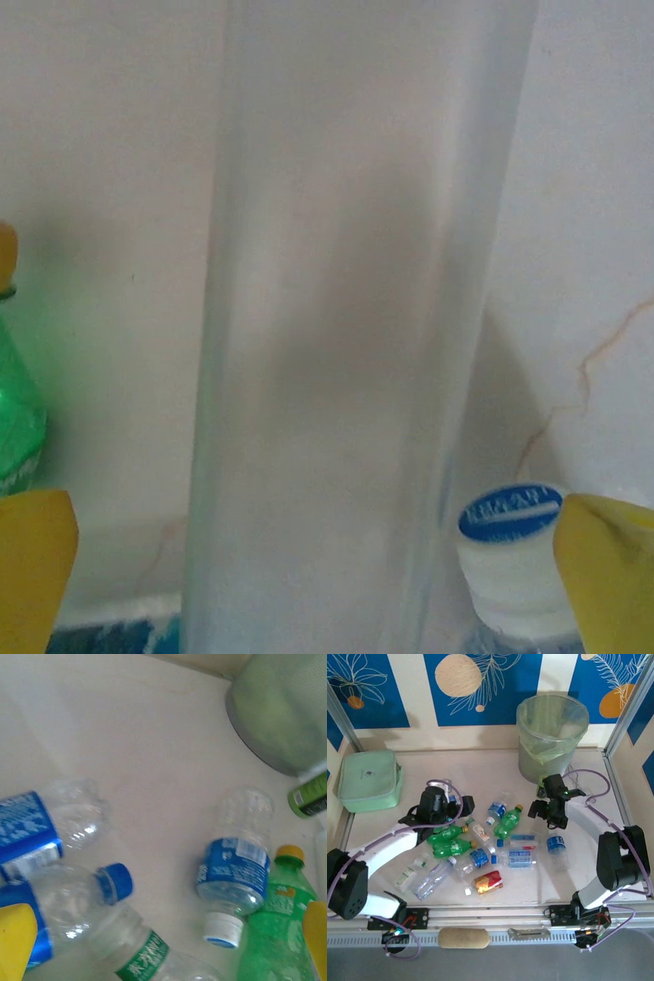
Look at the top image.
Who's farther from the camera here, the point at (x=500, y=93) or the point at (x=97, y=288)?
The point at (x=97, y=288).
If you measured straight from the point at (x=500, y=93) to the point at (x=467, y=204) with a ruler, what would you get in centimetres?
2.8 centimetres.
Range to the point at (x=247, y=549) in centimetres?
17.1 centimetres.
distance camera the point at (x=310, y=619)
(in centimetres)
16.9 centimetres.
